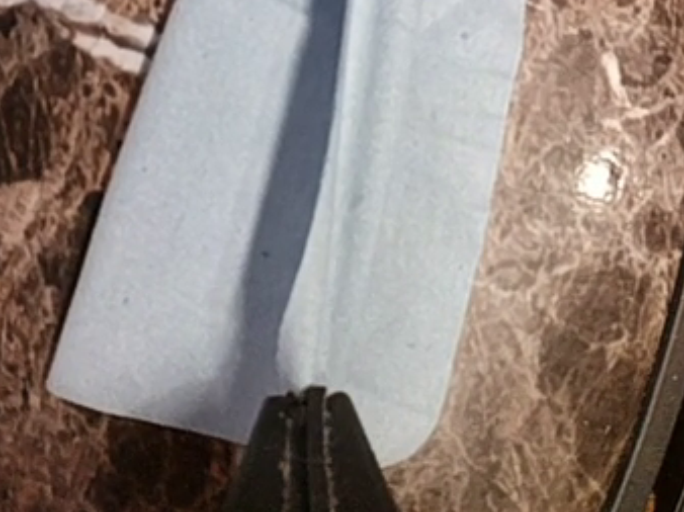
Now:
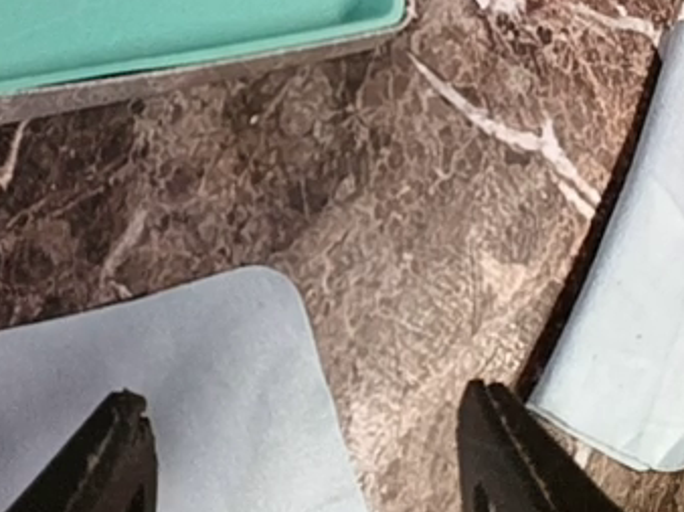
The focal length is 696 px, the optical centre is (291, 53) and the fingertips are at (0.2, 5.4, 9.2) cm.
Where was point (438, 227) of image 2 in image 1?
out of view
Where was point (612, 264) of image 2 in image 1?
[149, 133]
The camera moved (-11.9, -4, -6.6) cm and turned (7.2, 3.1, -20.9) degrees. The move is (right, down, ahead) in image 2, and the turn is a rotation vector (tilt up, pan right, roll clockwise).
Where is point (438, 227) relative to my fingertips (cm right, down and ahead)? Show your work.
In image 1: out of view, so can't triangulate
Estimated depth ≈ 17.0 cm
Right of the camera ≈ 3.7 cm
Down from the camera ≈ 4.4 cm
From the fingertips = (right, down, depth) − fingertips = (3.7, 4.4, 17.0) − (0.2, 5.4, 9.2) = (3.5, -1.0, 7.8) cm
Is that point where the fingertips would close? no
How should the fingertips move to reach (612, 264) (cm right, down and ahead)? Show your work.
In image 1: (149, 133)
Lens distortion: significant, but it mostly cancels in the depth
Corrected for the turn = (149, 133) rotated by (-7.2, -3.1, 20.9) degrees = (71, 158)
Parallax in x = 71 − 612 = -541 px
Pixels from centre = 71 − 291 = -220 px
Depth = (focal length × move right − pixels from centre × move ahead) / parallax = (696 × (-11.9) − (-220) × (-6.6)) / (-541) = (-8282.4 − 1452) / (-541) = -9734.4 / (-541) = 18.0 cm
Right of the camera ≈ 9.2 cm
Down from the camera ≈ 6.1 cm
From the fingertips = (right, down, depth) − fingertips = (9.2, 6.1, 18.0) − (0.2, 5.4, 9.2) = (9.0, 0.7, 8.8) cm
Is that point where the fingertips would close? no
